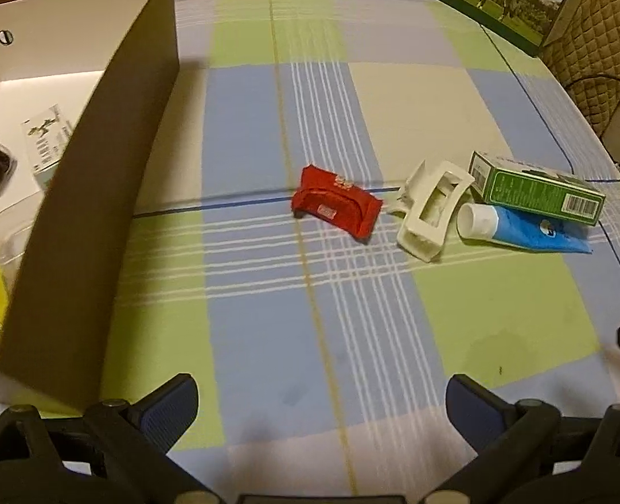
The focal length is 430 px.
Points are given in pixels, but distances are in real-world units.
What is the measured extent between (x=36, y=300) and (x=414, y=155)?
0.309 metres

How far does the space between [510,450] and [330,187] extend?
24.8 cm

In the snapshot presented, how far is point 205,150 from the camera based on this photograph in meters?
0.339

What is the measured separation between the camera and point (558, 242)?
0.322 metres

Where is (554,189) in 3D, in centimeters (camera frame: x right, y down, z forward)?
(19.4, -5.3, 30.0)

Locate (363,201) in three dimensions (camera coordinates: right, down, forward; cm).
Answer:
(4.0, -3.8, 31.6)

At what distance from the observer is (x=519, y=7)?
0.452 meters

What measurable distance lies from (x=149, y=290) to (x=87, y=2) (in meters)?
0.277

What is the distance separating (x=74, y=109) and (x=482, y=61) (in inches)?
18.06

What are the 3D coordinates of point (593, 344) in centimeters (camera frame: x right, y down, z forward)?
(22.5, 7.1, 28.0)

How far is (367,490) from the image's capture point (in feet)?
0.718

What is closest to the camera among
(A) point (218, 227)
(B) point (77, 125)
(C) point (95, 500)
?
(C) point (95, 500)

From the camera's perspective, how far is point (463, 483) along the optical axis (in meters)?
0.063

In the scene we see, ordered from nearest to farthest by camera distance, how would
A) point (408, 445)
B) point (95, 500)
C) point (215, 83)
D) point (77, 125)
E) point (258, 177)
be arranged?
point (95, 500) < point (77, 125) < point (408, 445) < point (258, 177) < point (215, 83)

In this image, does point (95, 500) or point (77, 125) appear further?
point (77, 125)

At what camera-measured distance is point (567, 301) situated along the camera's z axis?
0.980 feet

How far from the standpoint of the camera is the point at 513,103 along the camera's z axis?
0.421 metres

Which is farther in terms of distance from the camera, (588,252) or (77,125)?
(588,252)

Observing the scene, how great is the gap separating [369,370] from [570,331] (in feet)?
0.552

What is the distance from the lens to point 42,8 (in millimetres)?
300

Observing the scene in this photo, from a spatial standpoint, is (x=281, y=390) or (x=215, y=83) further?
(x=215, y=83)

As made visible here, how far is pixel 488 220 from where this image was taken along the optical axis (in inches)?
11.85

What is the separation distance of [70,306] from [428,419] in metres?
0.218
